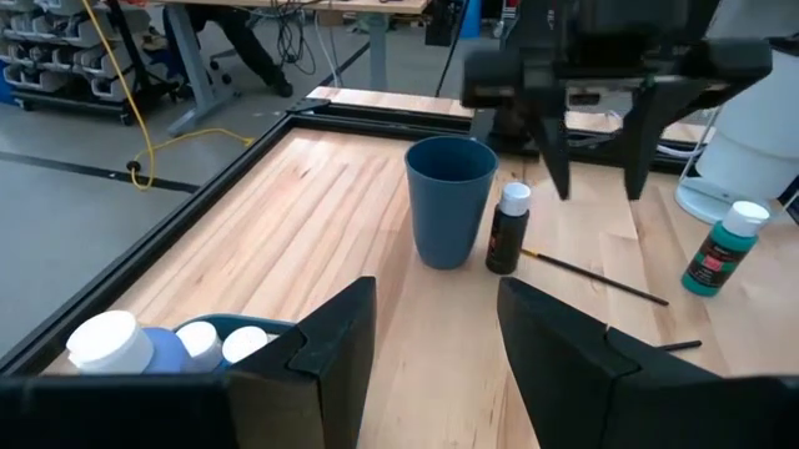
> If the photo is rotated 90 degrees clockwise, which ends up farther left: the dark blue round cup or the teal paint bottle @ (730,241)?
the teal paint bottle
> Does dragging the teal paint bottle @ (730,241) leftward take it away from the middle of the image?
no
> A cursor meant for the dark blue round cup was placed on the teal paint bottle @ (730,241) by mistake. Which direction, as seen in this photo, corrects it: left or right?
left
